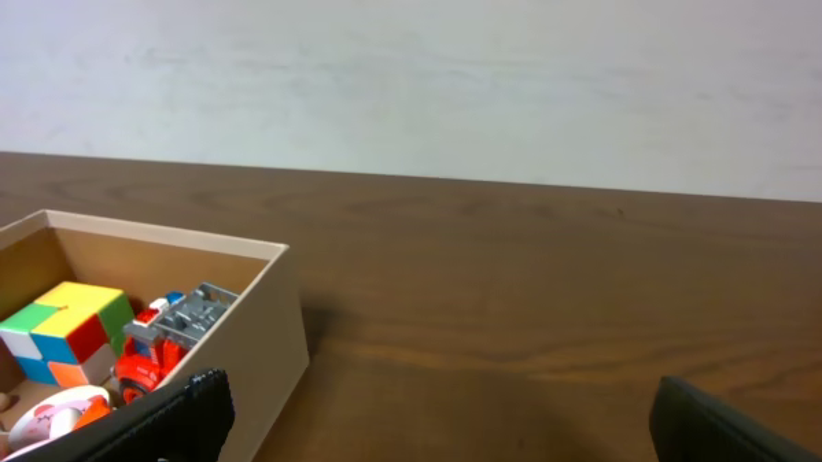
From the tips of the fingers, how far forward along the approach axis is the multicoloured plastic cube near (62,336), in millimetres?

About 148 millimetres

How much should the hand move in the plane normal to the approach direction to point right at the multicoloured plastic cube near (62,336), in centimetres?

22.9 centimetres to the left, 9.2 centimetres down

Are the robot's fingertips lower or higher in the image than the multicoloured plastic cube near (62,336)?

Lower

